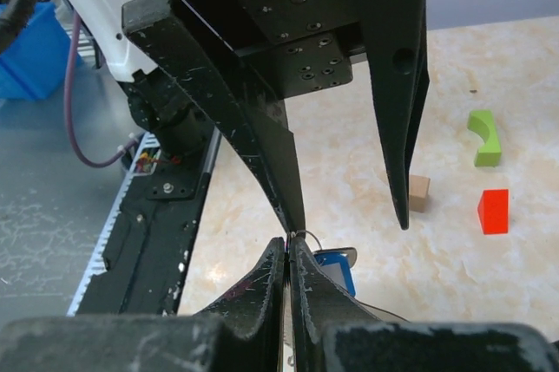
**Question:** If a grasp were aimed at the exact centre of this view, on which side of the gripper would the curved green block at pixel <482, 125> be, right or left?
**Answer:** right

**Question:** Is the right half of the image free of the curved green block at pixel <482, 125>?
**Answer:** no

